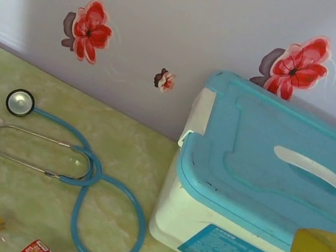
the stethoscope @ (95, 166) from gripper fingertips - 16 inches
